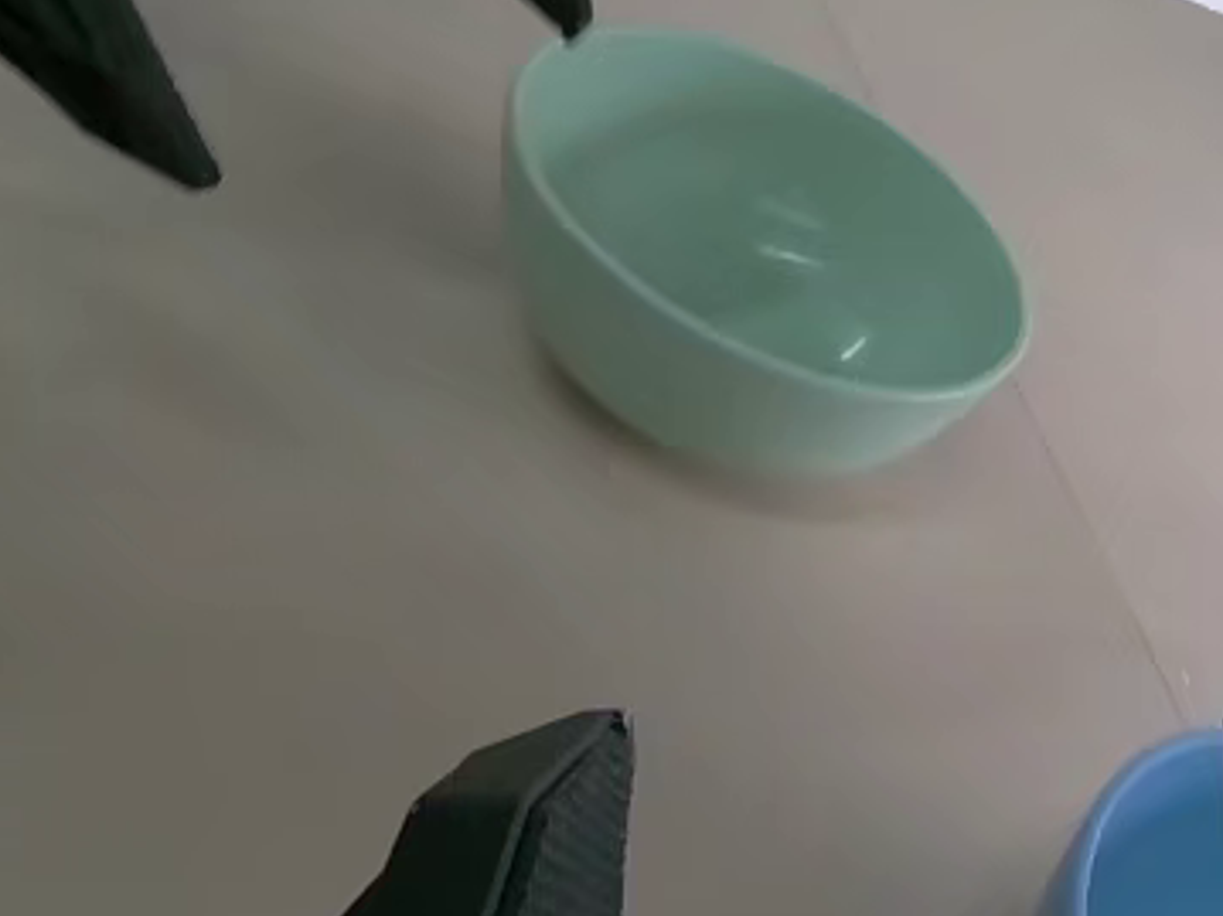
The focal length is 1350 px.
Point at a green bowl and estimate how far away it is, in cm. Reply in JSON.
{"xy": [757, 253], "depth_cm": 36.5}
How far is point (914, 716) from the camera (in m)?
0.30
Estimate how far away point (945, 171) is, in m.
0.35
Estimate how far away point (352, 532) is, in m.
0.26
